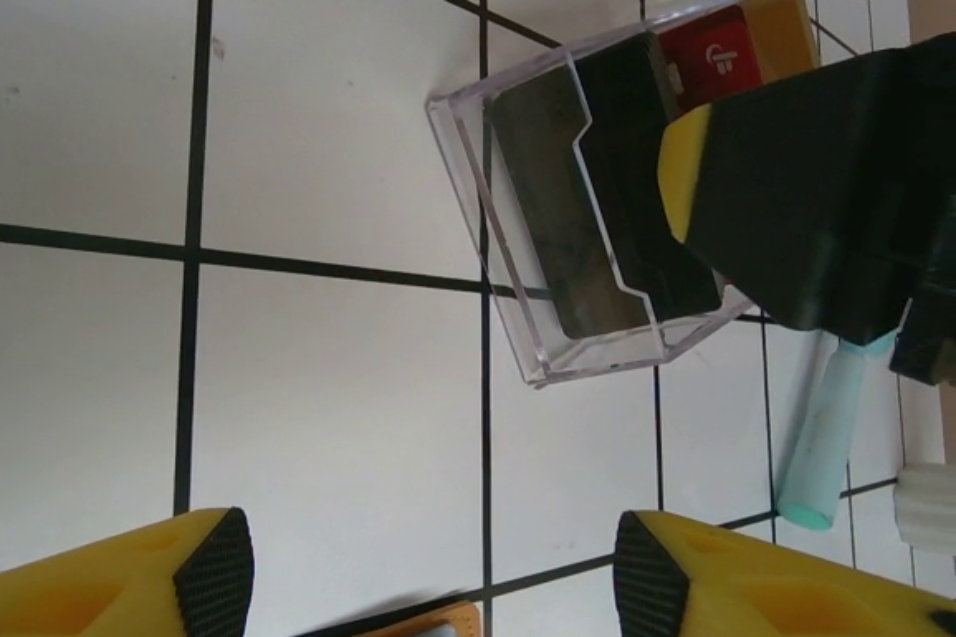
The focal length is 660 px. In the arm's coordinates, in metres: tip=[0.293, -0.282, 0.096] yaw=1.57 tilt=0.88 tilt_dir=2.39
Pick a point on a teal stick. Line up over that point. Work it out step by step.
Teal stick: pixel (826, 431)
Where the gripper would land: (205, 477)
Error right in the image ≈ 0.319 m
Error up in the image ≈ 0.000 m
Image right, in the arm's axes = (cos(yaw), sin(yaw)) = (cos(1.57), sin(1.57)) = (0.001, 1.000)
Image up, in the arm's axes = (-sin(yaw), cos(yaw)) = (-1.000, 0.001)
Move = error right * image right + error up * image up = 0.319 * (0.001, 1.000) + 0.000 * (-1.000, 0.001) = (0.000, 0.319) m
Target = tip + move = (0.293, -0.282) + (0.000, 0.319) = (0.293, 0.037) m
Distance to move = sqrt(0.000^2 + 0.319^2) = 0.319 m
Already lined up (within 0.02 m)? 0.319 >= 0.02, so no
